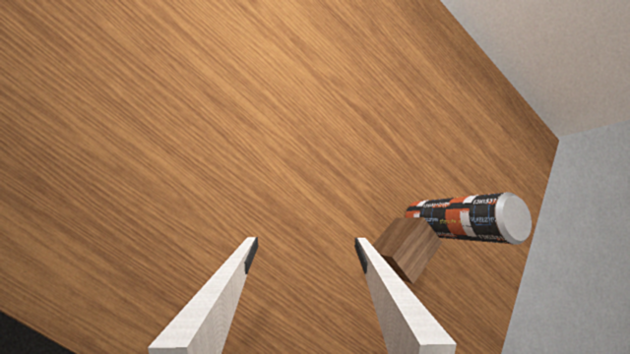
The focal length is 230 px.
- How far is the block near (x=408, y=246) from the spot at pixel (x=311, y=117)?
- 20.9 cm
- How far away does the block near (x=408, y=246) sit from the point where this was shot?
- 27.8 cm
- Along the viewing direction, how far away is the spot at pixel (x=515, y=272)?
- 41.3 cm
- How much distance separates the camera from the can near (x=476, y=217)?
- 24.5 cm
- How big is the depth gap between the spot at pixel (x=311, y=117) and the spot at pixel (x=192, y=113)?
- 5.4 cm
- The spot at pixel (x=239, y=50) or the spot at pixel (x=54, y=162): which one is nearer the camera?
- the spot at pixel (x=54, y=162)
